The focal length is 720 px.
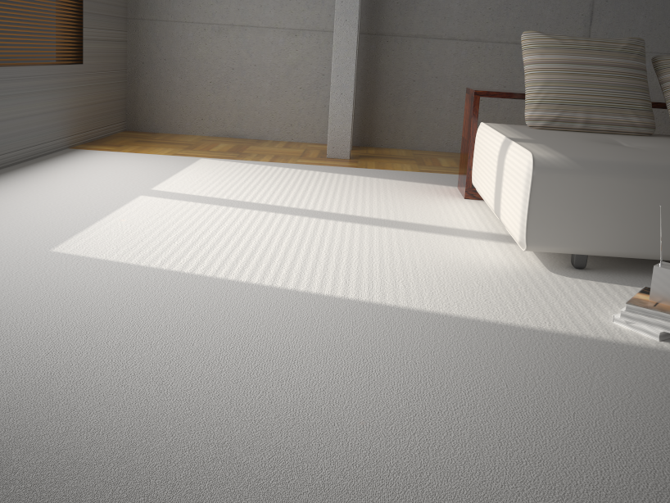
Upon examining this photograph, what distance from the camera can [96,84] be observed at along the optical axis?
6260 mm

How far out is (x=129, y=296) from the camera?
8.61ft

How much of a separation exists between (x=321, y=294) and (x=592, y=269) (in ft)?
4.41

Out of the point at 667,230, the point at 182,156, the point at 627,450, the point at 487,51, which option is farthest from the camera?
the point at 487,51

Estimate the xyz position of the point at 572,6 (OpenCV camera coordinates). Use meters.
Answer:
(2.26, -2.31, 6.61)

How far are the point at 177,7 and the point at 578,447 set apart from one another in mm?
6123

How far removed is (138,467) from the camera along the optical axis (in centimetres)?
162

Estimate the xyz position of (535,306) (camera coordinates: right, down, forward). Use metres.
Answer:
(0.76, 0.21, 2.75)

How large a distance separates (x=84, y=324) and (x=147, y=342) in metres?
0.25

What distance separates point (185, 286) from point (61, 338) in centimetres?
60

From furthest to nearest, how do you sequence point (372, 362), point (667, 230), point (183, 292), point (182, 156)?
point (182, 156) > point (667, 230) > point (183, 292) > point (372, 362)

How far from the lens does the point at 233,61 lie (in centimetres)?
692

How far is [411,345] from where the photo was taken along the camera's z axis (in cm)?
233

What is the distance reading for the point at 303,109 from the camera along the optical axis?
7.00 m

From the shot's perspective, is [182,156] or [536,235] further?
[182,156]

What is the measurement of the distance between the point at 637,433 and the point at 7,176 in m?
4.02

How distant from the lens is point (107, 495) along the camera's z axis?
4.98 ft

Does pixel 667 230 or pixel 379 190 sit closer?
pixel 667 230

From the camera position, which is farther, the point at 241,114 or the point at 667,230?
the point at 241,114

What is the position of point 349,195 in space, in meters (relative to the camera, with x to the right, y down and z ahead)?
(0.09, -0.36, 4.64)

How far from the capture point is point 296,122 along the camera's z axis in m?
7.04

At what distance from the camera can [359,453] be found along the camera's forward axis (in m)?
1.71

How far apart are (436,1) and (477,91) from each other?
8.23 feet
